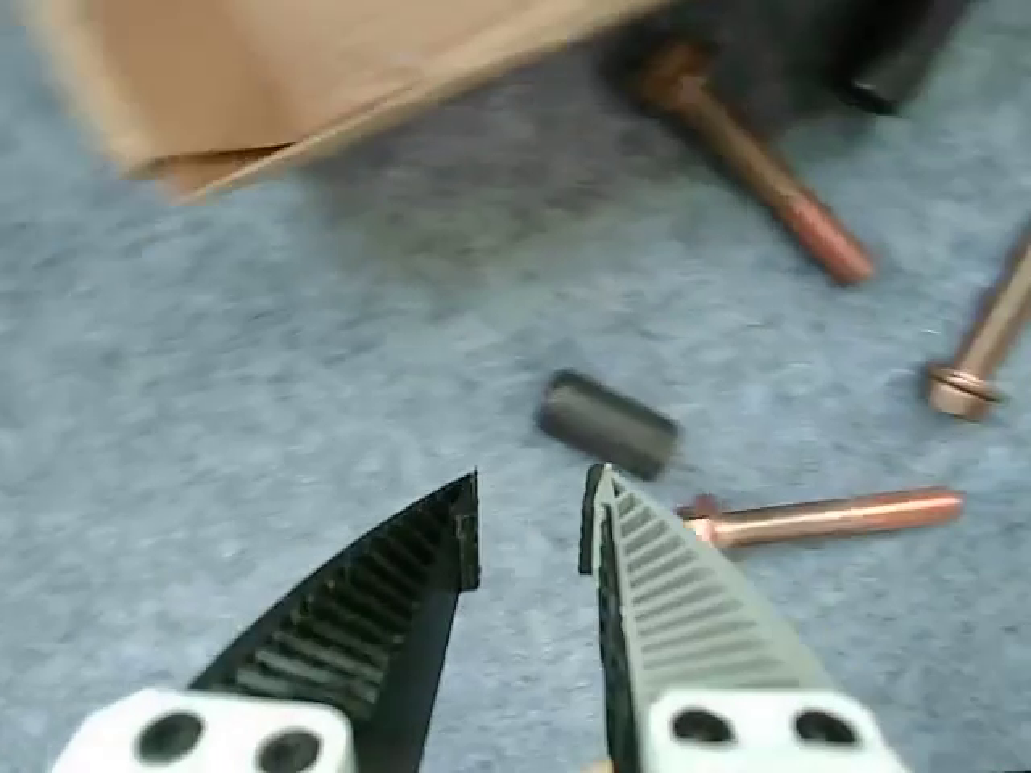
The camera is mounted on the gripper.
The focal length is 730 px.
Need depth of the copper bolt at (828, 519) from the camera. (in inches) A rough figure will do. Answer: It's about 7 inches away.
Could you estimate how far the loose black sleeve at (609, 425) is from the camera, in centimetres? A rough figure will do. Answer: About 17 centimetres.
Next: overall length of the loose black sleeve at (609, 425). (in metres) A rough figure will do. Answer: 0.03 metres end to end.
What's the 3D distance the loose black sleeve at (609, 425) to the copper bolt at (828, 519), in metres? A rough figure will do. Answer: About 0.06 metres, straight-line.
